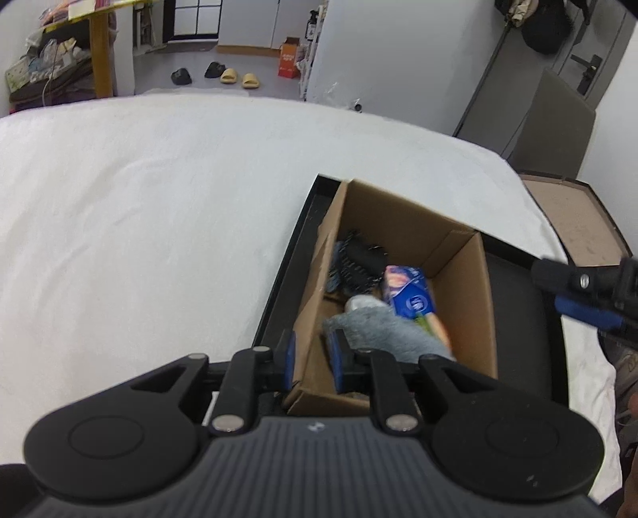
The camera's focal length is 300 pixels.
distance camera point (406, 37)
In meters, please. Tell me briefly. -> The depth of point (406, 37) is 1.11 m.
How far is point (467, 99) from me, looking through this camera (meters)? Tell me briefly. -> From the viewpoint of this photo, point (467, 99) is 1.35 m away.
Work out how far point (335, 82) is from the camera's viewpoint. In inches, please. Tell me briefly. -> In camera coordinates, point (335, 82) has a depth of 54 in.
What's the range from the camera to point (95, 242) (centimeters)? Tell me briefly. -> Point (95, 242) is at a depth of 28 cm.
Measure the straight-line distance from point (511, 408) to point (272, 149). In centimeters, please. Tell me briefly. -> The straight-line distance between point (511, 408) and point (272, 149) is 46 cm.
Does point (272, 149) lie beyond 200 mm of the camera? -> yes
